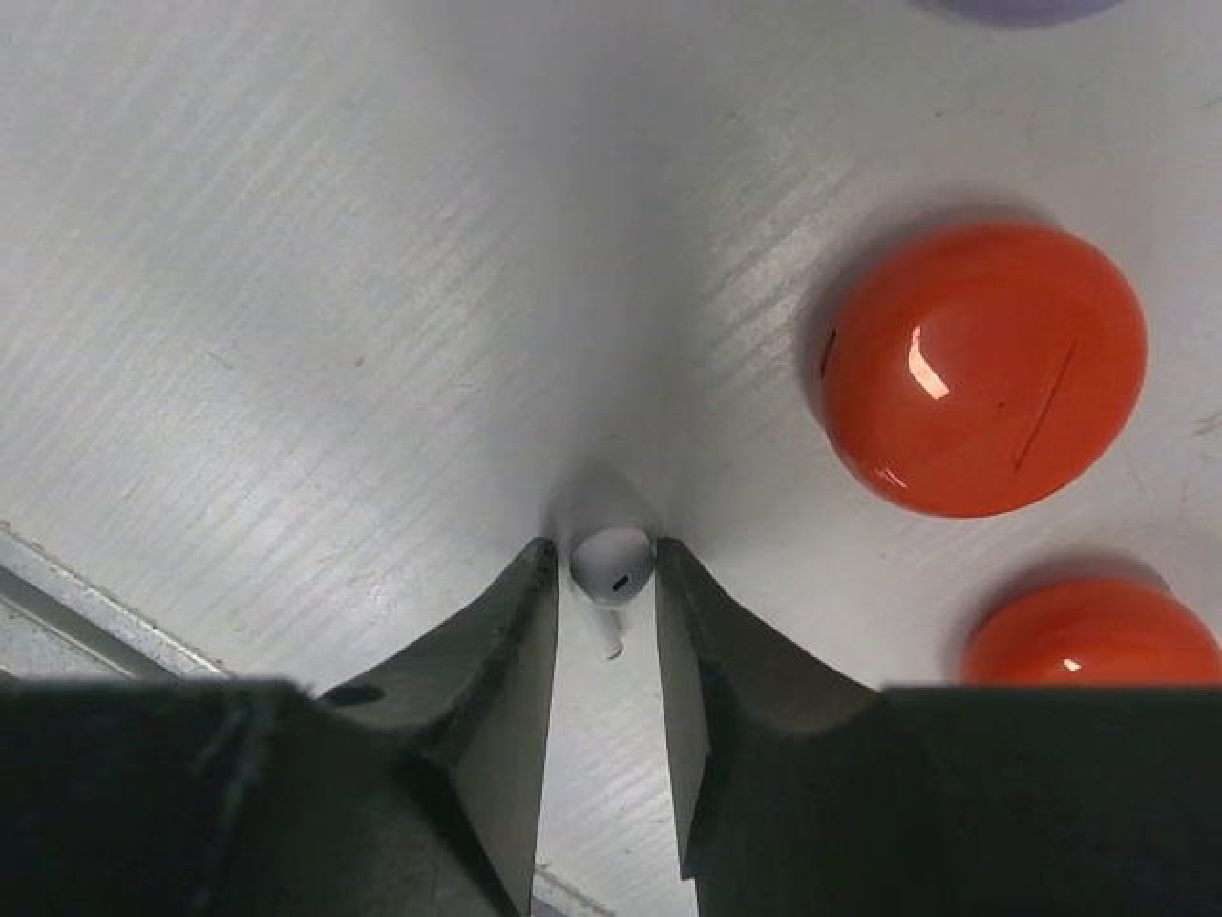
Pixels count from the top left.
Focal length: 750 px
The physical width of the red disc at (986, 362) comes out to 4.7 cm.
